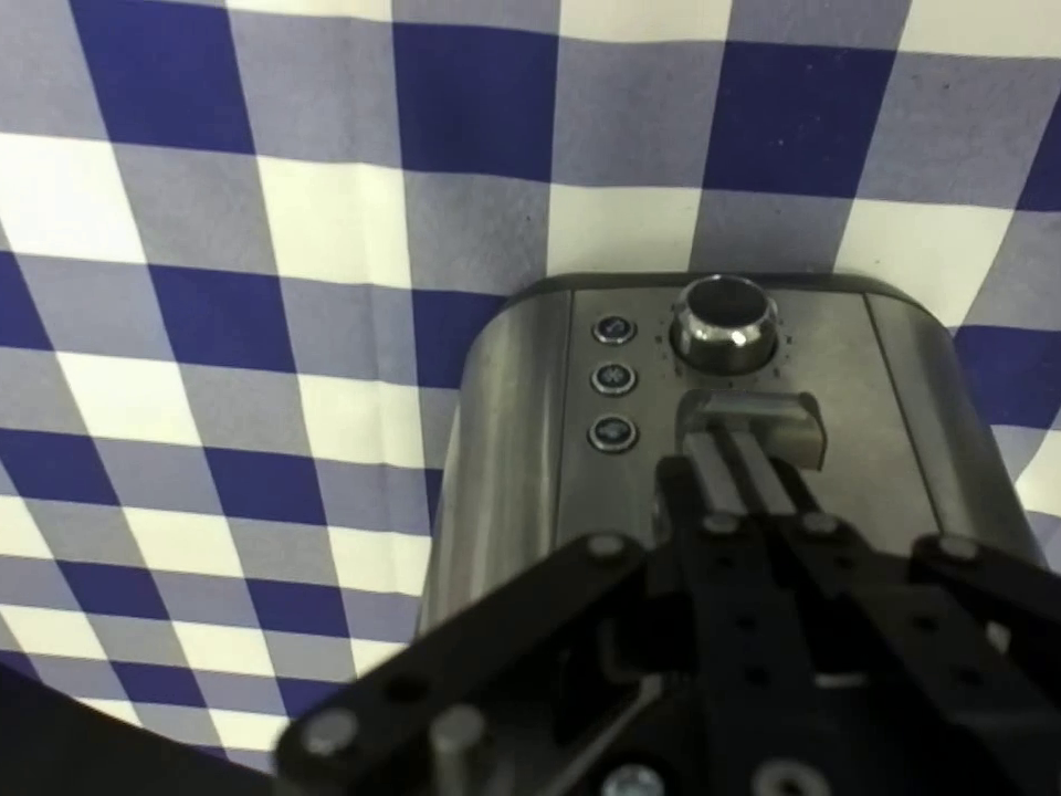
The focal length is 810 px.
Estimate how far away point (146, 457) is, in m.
0.332
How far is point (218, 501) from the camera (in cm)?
34.6
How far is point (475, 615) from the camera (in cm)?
10.4
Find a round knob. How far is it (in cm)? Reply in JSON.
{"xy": [723, 311], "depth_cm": 20.4}
